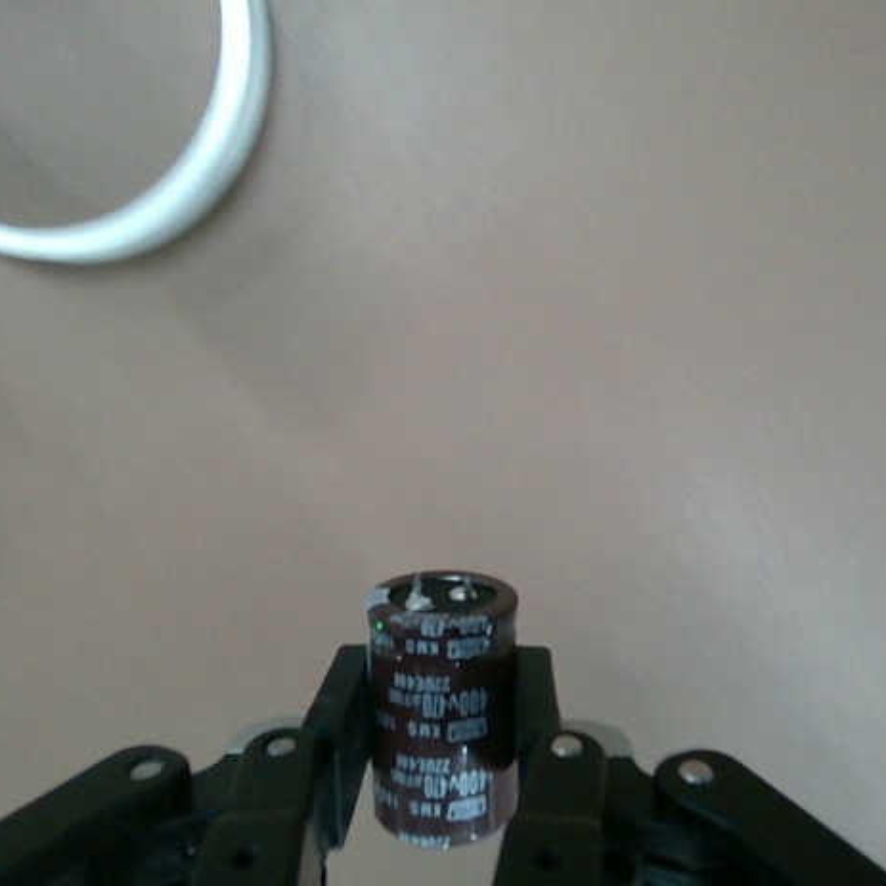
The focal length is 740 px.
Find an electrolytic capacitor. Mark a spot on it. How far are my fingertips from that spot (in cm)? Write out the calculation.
Where the fingertips would meet: at (441, 715), depth ≈ 16.4 cm
Electrolytic capacitor: at (441, 705), depth ≈ 13.7 cm
Forward = object depth - fingertip depth = 13.7 - 16.4 = -2.7 cm
Right of the fingertips ≈ 0.2 cm
Down from the fingertips ≈ -1.2 cm
Straight-line distance = √(forward² + right² + down²) = √((-2.7)² + 0.2² + (-1.2)²) = 3.0 cm
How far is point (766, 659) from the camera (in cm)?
32.7
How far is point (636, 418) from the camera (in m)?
0.310
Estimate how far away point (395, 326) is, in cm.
30.4
